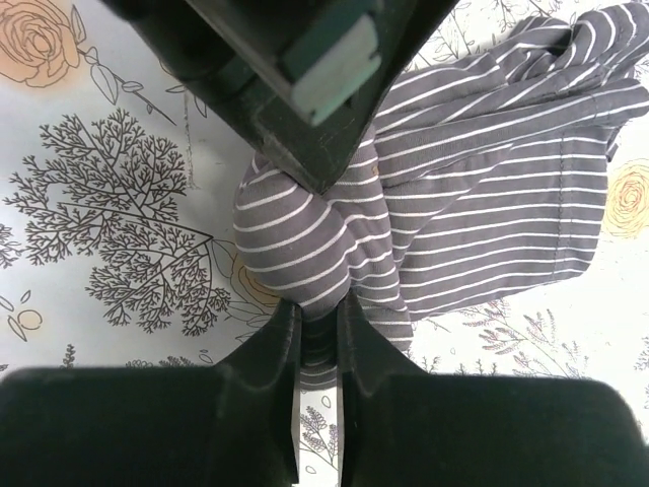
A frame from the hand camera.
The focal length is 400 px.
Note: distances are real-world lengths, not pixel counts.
The vector from pixel column 139, row 340 to pixel column 64, row 74 has a length of 9.2 centimetres.
Of pixel column 544, row 305 and pixel column 107, row 63, the more distant from the viewpoint is pixel column 544, row 305.
Measured from the camera, the closer of pixel column 139, row 340 and pixel column 64, row 74 is pixel column 64, row 74.
The camera is separated from pixel column 304, row 225 by 11.5 centimetres.
Between pixel column 273, row 422 and pixel column 534, row 84, the object deeper in the scene is pixel column 534, row 84.
A straight line from pixel column 107, row 63 to pixel column 534, row 84 would be 14.5 centimetres long.
